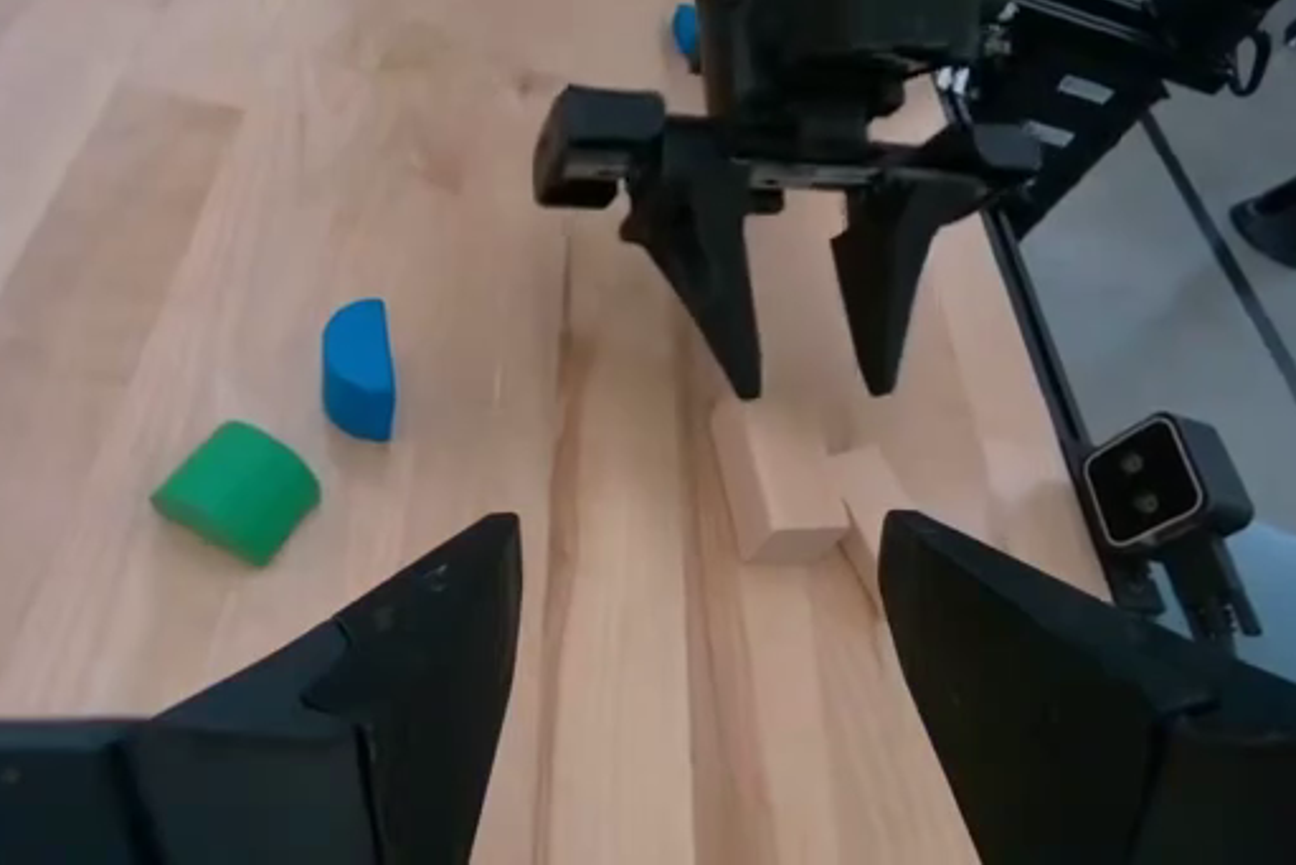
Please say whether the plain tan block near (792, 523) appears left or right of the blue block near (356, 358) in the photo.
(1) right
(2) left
(1) right
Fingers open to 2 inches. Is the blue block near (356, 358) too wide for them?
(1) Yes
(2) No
(2) No
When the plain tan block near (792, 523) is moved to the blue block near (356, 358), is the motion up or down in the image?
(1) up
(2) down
(1) up
